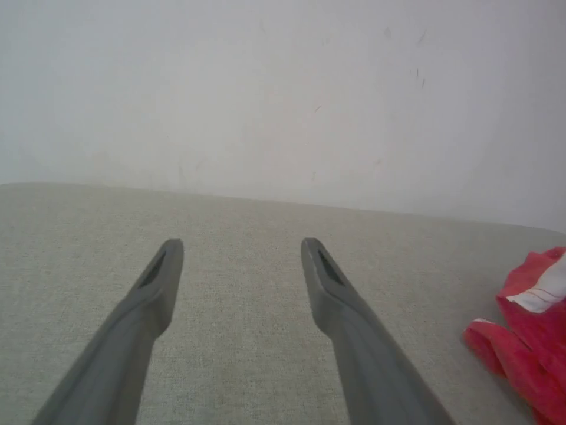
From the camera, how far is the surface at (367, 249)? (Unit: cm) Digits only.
34.6

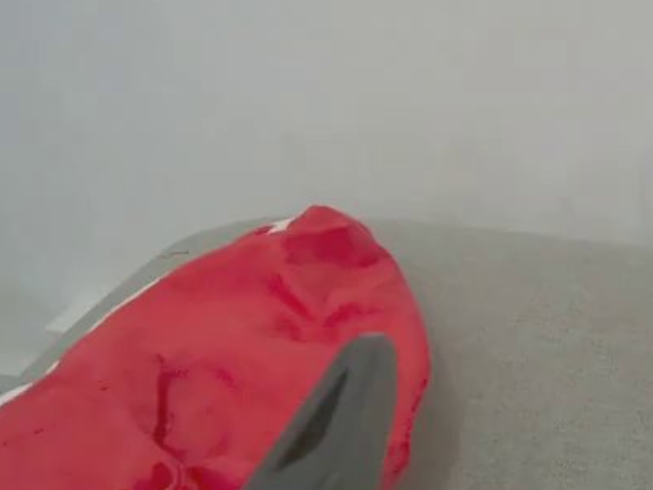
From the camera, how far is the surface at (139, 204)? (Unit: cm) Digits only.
77.6

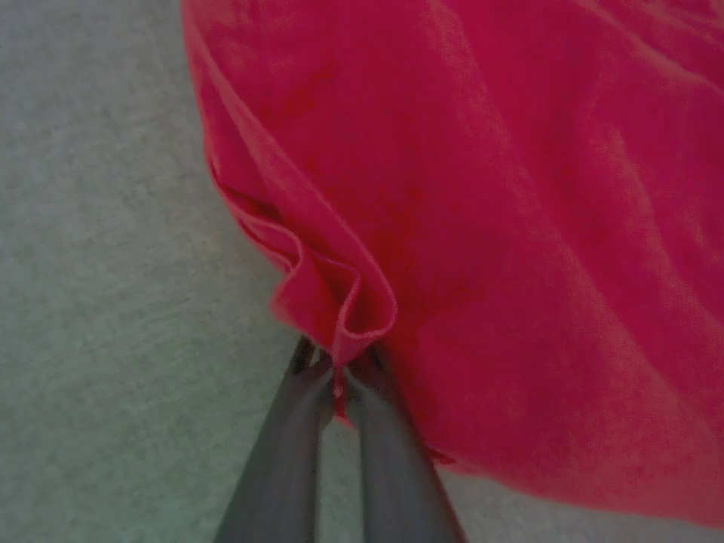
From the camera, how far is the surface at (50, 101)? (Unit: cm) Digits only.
8.8

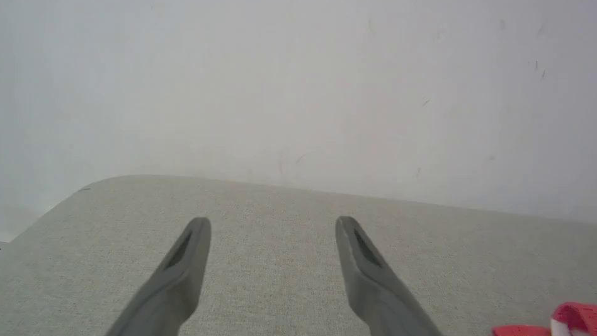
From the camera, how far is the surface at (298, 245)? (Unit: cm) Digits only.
31.6

